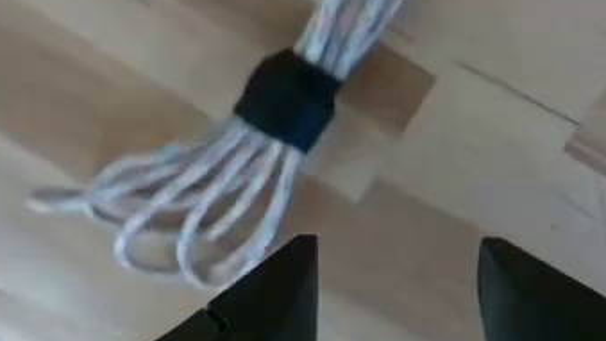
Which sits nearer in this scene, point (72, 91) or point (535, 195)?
point (535, 195)

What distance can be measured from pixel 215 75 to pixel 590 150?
114 millimetres

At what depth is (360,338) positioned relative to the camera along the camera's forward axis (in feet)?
0.641

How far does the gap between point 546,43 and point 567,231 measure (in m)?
0.056

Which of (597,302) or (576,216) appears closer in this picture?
(597,302)

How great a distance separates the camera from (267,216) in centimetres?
18.9

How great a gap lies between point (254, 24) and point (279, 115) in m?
0.034

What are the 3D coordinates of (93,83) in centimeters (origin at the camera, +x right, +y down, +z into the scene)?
(-6.7, -2.8, 19.4)

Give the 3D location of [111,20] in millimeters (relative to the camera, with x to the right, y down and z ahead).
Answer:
(-59, -47, 186)

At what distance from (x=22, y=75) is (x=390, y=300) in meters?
0.143

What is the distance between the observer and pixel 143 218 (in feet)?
0.670

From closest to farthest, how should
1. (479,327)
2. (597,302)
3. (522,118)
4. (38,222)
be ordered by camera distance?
(597,302), (522,118), (479,327), (38,222)

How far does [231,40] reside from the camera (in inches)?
6.98

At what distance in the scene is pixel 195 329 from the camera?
0.231 feet

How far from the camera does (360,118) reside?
0.569ft

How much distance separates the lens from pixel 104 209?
20.7 centimetres

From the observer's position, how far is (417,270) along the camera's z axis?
0.600ft
